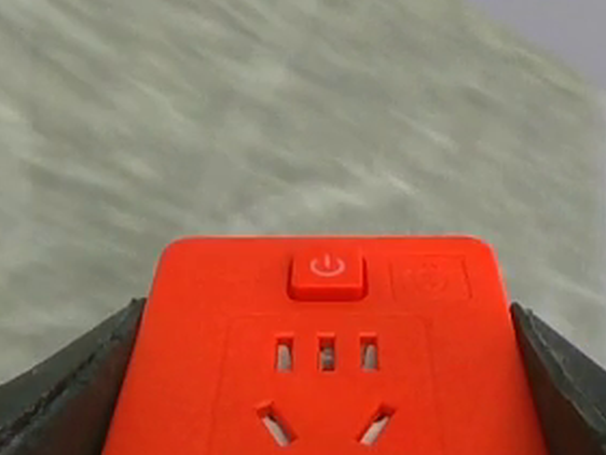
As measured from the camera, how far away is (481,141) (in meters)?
0.687

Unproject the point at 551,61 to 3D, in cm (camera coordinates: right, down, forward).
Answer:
(23.3, -15.6, 78.2)

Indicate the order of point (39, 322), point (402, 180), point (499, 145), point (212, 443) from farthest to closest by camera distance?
point (499, 145) → point (402, 180) → point (39, 322) → point (212, 443)

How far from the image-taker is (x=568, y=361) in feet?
0.370

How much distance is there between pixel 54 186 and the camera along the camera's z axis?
0.459m

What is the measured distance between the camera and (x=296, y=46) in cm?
59.0

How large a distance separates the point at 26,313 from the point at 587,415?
0.381 meters

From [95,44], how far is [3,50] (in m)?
0.054

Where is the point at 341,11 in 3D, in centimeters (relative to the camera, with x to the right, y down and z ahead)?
(2.9, -16.0, 62.7)

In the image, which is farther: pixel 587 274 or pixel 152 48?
pixel 587 274

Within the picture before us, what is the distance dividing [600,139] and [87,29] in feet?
1.681

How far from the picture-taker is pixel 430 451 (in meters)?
0.110

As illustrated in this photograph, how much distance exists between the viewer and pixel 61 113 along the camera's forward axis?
0.472 meters

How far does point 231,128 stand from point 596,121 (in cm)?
42.3

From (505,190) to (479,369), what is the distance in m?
0.590

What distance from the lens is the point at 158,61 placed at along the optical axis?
1.701 ft

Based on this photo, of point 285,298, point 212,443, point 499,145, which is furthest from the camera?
point 499,145

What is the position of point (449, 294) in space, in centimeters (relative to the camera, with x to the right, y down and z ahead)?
(2.3, 1.1, 13.4)

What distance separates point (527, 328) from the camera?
0.422ft

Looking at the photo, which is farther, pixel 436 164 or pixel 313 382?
pixel 436 164

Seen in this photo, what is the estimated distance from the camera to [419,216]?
621 mm

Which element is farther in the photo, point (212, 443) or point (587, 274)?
point (587, 274)

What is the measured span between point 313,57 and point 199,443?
50.8 cm
